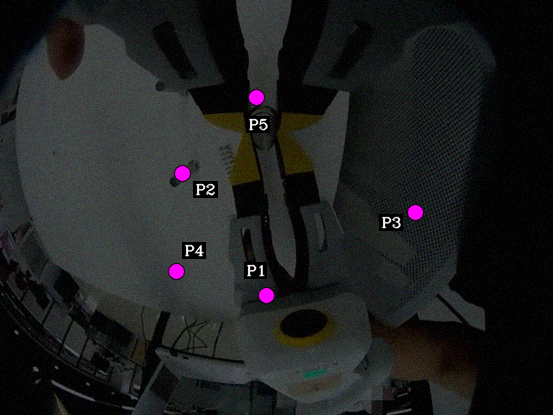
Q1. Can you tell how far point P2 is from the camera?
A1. 6.9 in

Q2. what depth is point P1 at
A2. 4.4 in

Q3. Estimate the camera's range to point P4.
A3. 12.5 in

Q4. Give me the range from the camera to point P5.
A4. 7.0 in

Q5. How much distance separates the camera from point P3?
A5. 6.3 in

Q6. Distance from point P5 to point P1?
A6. 7.6 in

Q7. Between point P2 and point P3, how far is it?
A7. 10.2 in

